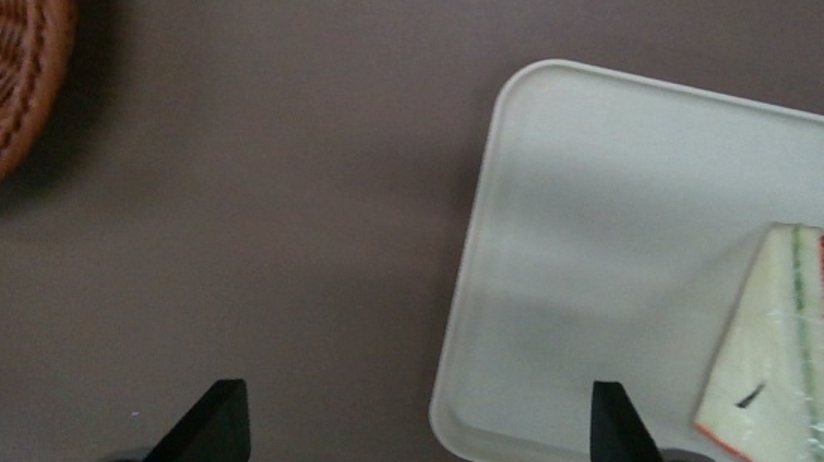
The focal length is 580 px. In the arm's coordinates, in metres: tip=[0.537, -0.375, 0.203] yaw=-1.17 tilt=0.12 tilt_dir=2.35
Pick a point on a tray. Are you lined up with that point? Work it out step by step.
Tray: pixel (614, 209)
Spot straight below the gripper: (483, 217)
Offset right in the picture ≈ 0.078 m
Offset up in the picture ≈ 0.006 m
Picture right, in the arm's axes = (cos(yaw), sin(yaw)) = (cos(-1.17), sin(-1.17)) = (0.390, -0.921)
Picture up, in the arm's axes = (-sin(yaw), cos(yaw)) = (0.921, 0.390)
Move = offset right × picture right + offset up × picture up = 0.078 × (0.390, -0.921) + 0.006 × (0.921, 0.390) = (0.036, -0.069) m
Target = tip + move = (0.537, -0.375) + (0.036, -0.069) = (0.573, -0.444) m
Distance to move = √(0.036² + (-0.069)²) = 0.078 m
Lined up (within 0.02 m)? 0.078 ≥ 0.02, so no
